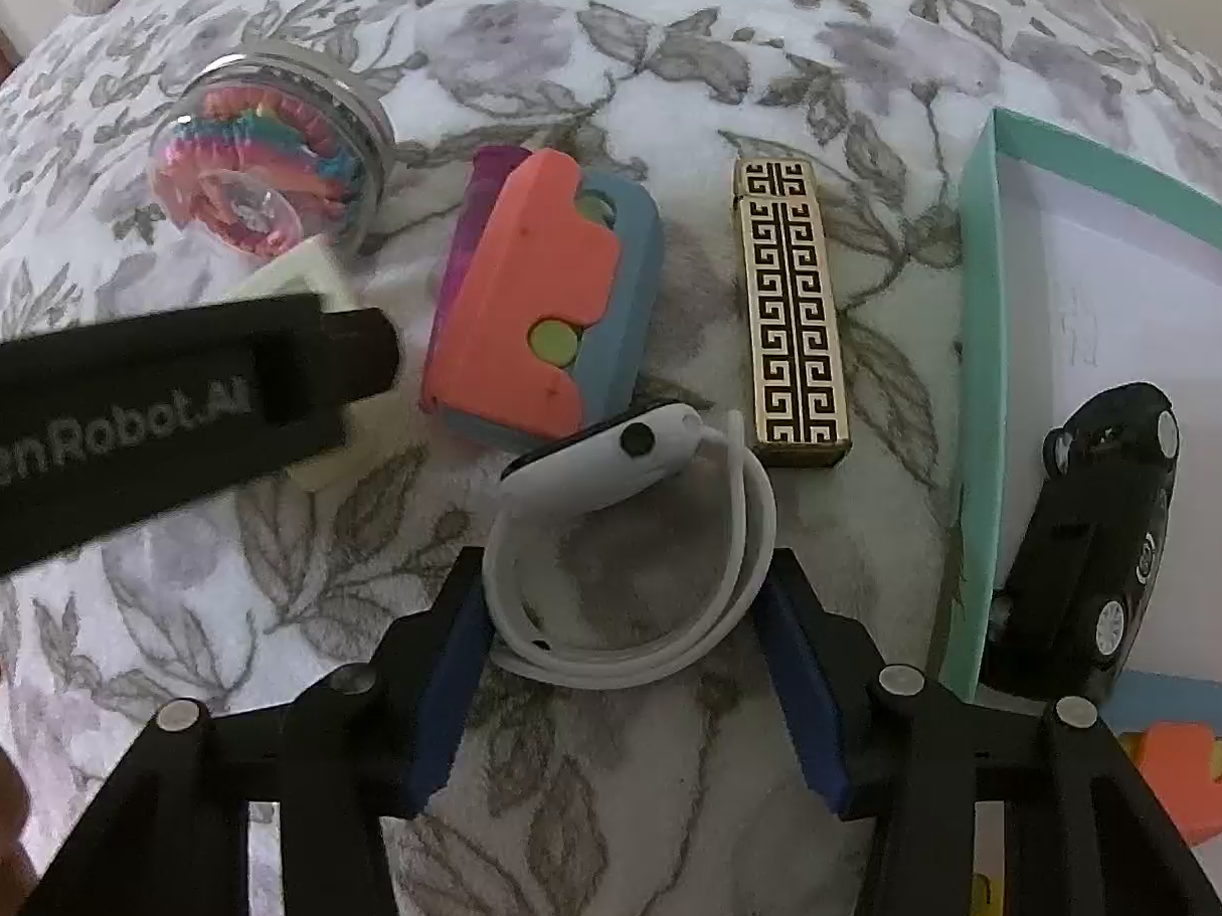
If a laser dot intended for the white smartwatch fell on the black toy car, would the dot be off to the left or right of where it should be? right
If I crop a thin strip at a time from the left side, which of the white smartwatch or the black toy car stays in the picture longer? the black toy car
